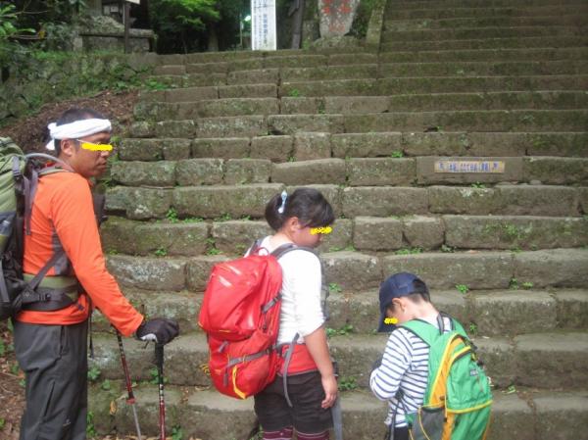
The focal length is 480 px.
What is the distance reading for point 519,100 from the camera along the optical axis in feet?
18.6

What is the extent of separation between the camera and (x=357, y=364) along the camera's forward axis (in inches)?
132

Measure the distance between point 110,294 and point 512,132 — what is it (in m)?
4.47

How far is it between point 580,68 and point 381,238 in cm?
425

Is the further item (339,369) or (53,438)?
(339,369)

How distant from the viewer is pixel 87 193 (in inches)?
83.9

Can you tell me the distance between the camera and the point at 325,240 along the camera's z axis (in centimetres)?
423

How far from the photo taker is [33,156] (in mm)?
2244

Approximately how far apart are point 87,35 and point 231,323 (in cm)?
847

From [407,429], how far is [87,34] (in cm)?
889

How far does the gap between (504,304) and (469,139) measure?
2.10 metres

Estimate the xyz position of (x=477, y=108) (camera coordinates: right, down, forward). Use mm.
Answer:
(2174, -1322, 5715)

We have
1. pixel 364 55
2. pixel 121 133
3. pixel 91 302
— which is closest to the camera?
pixel 91 302

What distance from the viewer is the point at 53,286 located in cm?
216

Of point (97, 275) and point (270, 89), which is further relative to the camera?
point (270, 89)

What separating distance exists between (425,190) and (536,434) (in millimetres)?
2236

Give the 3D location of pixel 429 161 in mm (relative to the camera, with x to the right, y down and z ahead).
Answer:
(1354, -586, 4816)

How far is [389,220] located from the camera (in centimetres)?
423

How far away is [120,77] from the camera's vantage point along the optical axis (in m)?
7.20

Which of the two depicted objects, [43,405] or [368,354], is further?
[368,354]

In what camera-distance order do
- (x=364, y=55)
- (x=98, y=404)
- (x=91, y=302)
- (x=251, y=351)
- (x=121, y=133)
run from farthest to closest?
(x=364, y=55)
(x=121, y=133)
(x=98, y=404)
(x=91, y=302)
(x=251, y=351)

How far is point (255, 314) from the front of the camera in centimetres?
196

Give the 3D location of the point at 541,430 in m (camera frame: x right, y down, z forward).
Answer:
(1.56, 1.33, 3.04)
